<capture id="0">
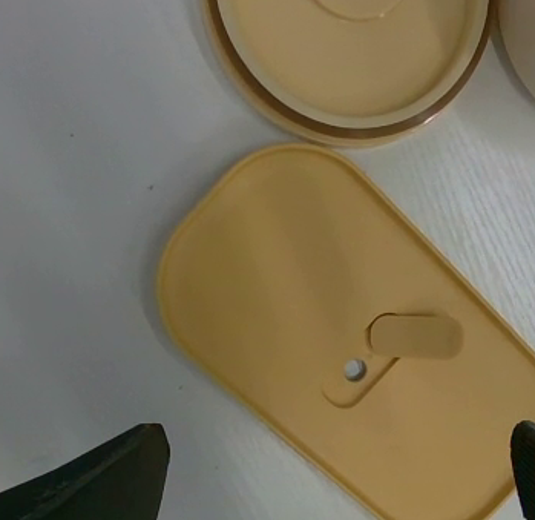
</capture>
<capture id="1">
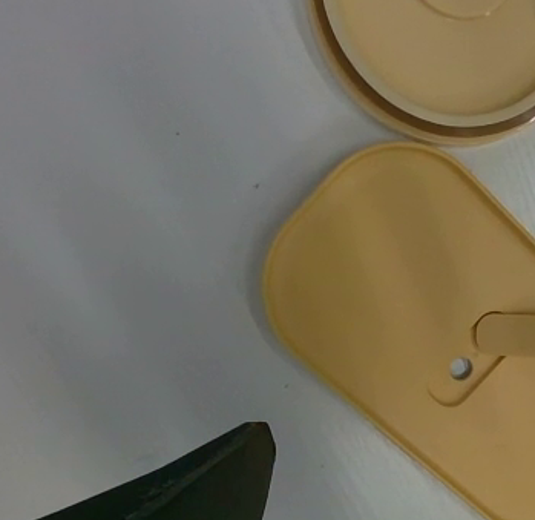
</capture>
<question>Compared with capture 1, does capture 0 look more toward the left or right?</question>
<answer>Right</answer>
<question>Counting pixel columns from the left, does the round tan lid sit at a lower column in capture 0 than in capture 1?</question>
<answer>Yes</answer>
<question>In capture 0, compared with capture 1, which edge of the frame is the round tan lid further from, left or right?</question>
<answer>Right</answer>
